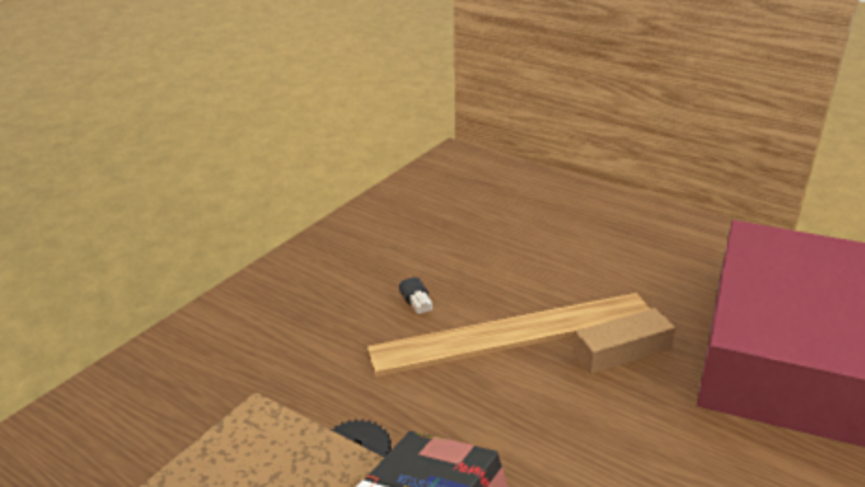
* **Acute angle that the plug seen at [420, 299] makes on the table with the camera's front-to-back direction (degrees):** 21
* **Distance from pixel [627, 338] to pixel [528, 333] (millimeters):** 70
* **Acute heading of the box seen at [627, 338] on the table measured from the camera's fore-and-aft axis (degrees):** 69
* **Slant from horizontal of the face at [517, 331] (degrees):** 1
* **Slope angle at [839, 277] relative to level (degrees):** 0
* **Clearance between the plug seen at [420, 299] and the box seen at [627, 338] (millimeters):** 108
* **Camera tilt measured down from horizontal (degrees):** 33
